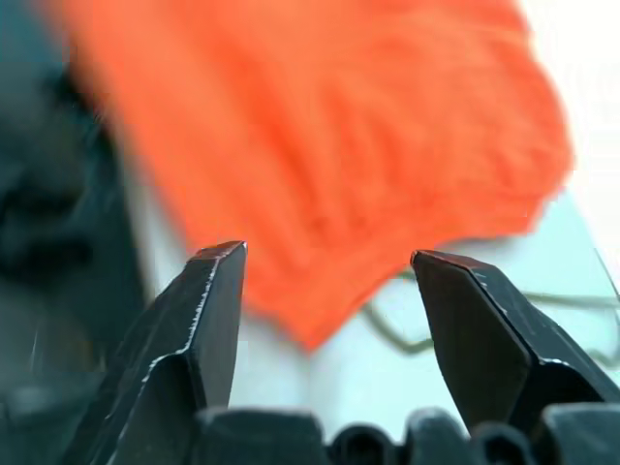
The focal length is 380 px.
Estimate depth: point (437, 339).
Estimated at 90 millimetres.
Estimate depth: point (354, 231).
Estimated at 190 millimetres.
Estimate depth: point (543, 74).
Estimated at 324 millimetres.
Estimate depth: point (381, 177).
Estimated at 209 millimetres.
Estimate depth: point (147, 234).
Estimated at 164 millimetres.
